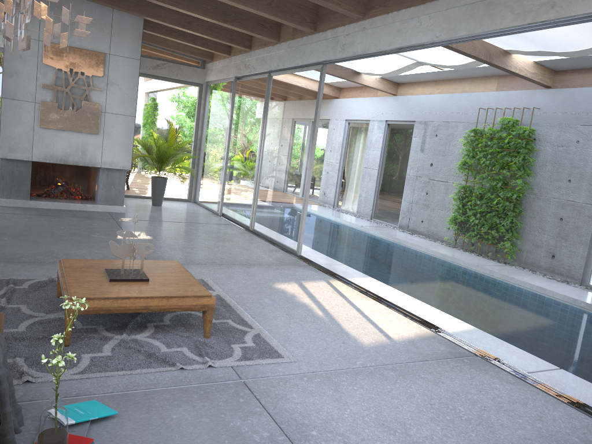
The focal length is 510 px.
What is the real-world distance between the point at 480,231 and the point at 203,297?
726 cm

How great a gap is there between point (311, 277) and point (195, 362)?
9.74 ft

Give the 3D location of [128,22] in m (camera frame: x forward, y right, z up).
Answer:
(8.64, -2.83, 3.37)

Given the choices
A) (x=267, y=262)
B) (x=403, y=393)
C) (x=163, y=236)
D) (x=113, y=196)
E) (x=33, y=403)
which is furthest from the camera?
(x=113, y=196)

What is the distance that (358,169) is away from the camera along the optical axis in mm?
13610

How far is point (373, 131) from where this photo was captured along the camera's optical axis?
12959 millimetres

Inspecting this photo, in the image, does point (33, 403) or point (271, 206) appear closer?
point (33, 403)

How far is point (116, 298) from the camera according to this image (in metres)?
3.58

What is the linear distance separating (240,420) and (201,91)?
973cm

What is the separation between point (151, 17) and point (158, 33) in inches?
44.7

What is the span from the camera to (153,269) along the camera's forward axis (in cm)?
442

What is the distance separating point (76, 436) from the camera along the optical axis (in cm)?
240

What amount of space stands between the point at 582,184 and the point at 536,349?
13.8ft

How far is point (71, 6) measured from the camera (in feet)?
27.0

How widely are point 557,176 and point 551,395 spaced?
221 inches

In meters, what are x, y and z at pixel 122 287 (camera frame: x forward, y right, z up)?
(3.82, -1.29, -0.48)

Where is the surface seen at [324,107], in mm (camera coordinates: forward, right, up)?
(15210, 832, 3405)

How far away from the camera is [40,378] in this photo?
3016 millimetres

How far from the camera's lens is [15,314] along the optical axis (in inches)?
154

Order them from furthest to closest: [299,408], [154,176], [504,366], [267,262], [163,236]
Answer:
[154,176]
[163,236]
[267,262]
[504,366]
[299,408]

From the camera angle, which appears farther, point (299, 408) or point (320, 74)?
point (320, 74)

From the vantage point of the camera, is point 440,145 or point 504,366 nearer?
point 504,366

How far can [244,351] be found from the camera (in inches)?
149
